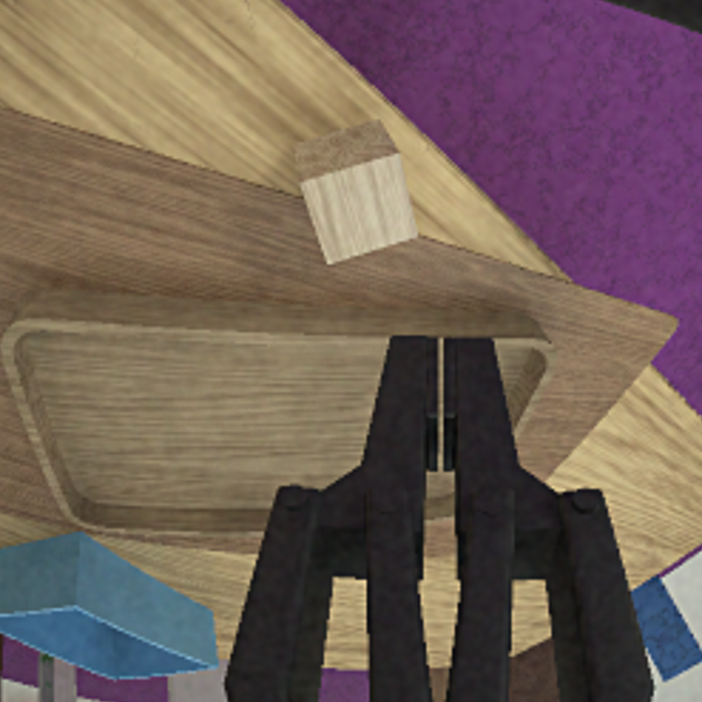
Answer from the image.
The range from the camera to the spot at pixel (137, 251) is 22.6 centimeters.
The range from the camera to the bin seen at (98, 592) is 36.0 centimeters.
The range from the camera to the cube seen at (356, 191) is 18.3 centimeters.
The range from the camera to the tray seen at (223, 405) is 29.5 centimeters.
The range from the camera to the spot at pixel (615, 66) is 84.3 centimeters.
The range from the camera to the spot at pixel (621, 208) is 108.6 centimeters.
